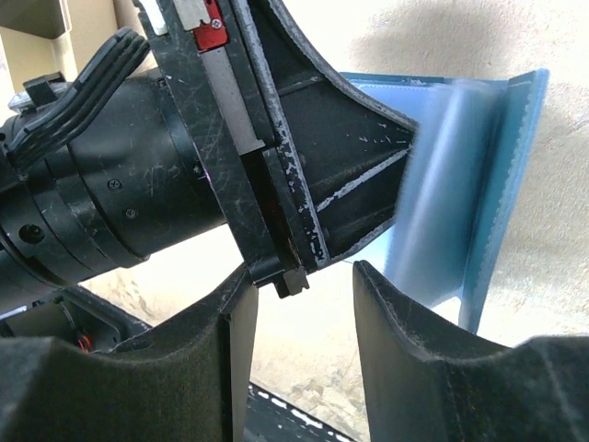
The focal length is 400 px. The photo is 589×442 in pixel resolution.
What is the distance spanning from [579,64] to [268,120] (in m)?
0.13

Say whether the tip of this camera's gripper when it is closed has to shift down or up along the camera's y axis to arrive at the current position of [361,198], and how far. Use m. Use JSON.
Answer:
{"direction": "up", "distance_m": 0.026}

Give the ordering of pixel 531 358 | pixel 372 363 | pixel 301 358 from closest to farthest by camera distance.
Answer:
pixel 531 358 → pixel 372 363 → pixel 301 358

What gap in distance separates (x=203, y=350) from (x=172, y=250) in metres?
0.28

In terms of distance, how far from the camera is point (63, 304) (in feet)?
1.44

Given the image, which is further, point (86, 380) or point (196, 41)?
point (196, 41)

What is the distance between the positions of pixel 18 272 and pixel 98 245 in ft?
0.08

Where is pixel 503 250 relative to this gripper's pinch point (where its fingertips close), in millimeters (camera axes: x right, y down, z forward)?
(95, -3, 36)

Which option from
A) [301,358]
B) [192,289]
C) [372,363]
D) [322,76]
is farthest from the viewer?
[192,289]

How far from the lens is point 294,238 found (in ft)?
0.44

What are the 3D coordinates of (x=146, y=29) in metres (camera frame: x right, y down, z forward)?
(-0.035, -0.046, 0.097)

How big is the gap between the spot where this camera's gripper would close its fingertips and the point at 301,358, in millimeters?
151

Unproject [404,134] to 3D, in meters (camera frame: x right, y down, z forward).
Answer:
(0.040, -0.031, 0.145)

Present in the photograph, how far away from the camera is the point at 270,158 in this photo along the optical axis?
122mm

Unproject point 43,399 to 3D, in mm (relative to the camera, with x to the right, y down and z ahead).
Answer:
(-21, 15, 34)

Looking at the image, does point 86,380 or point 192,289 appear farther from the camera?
point 192,289

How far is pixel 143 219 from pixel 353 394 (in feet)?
0.65

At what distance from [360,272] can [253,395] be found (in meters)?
0.23

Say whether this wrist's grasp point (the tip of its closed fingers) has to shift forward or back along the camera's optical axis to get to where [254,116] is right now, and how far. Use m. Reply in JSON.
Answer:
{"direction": "back", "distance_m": 0.035}

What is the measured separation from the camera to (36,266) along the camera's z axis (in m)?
0.12

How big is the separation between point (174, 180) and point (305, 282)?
5.1 centimetres

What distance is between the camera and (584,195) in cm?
16.2

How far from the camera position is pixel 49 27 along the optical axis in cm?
32.8

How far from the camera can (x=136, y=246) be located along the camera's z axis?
0.13 meters

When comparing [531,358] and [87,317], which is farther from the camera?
[87,317]

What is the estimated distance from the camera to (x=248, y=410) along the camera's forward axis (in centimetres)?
32.1

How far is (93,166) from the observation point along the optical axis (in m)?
0.11
